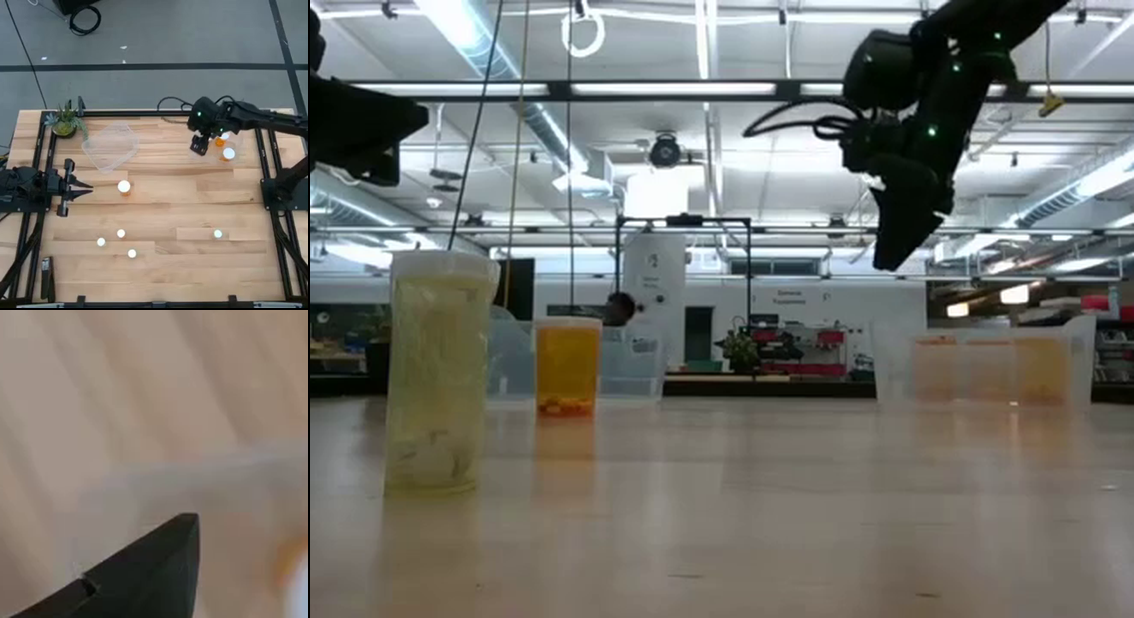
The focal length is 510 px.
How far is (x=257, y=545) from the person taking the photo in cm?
23.6

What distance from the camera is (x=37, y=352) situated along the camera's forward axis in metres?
0.253

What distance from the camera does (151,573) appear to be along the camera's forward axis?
79 millimetres

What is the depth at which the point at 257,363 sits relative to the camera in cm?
24.2

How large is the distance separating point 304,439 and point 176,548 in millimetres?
166

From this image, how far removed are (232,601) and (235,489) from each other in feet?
0.172

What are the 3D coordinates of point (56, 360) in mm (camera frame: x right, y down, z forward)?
(-43, -49, 252)

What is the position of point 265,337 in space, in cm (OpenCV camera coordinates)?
(5.5, -6.3, 24.2)

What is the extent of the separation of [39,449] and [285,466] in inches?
4.52

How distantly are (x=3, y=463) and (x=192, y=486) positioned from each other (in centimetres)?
8.6

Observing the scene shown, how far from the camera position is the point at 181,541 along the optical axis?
0.091 metres

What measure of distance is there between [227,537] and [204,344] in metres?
0.094

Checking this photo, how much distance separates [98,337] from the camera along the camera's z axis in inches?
9.87

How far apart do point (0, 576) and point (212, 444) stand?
4.41 inches

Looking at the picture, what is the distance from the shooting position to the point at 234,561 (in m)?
0.237

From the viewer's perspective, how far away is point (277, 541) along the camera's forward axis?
23.5 cm

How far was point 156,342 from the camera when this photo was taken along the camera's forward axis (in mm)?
248

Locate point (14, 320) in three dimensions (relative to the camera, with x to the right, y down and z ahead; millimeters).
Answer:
(-63, -68, 255)
